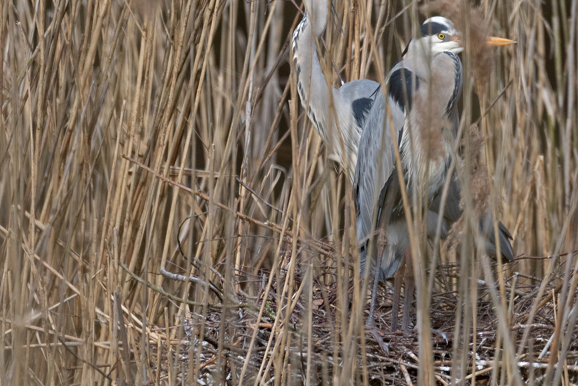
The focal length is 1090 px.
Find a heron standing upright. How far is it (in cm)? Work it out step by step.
Location: (417, 150)
Opposite edges: (381, 343), (438, 17)
Size in the image = sqrt((438 - 381)^2 + (343 - 17)^2) = 331 px
Real size: about 71.4 cm
Distance = focal length * real size / size in the image = 1090 * 71.4 / 331 = 235.1 cm
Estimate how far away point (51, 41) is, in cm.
196.9
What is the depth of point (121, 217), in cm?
211.2
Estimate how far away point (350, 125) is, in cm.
253.8
